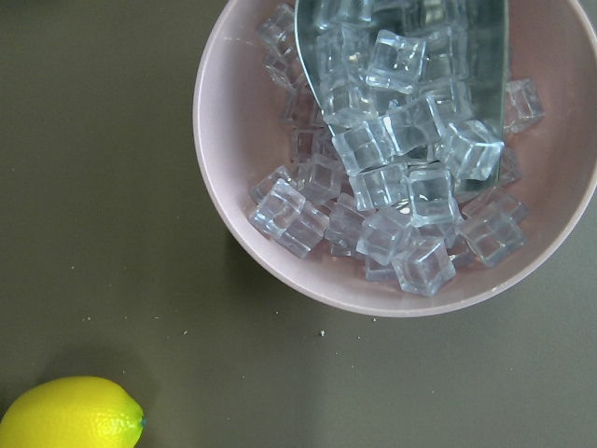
Q: How far is point column 361, row 167 from where the picture was taken?
A: I'd estimate 8.9 inches.
Q: Which of these two is further from the camera: point column 306, row 340, point column 462, row 132?
A: Point column 306, row 340.
Q: the camera and point column 580, row 105 less than 6 inches apart?
A: No
